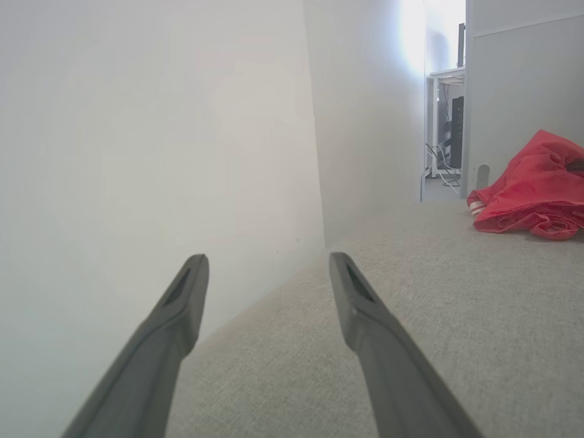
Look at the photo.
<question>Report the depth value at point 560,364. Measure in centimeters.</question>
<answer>Close to 16.9 cm.</answer>
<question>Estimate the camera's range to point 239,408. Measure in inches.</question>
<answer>Its depth is about 6.4 in.</answer>
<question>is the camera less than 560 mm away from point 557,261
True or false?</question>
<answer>true</answer>
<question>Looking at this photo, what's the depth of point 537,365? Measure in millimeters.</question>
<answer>That's 170 mm.</answer>
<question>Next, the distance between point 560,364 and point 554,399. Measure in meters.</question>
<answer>That's roughly 0.030 m.</answer>
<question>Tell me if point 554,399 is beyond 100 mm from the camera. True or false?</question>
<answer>true</answer>
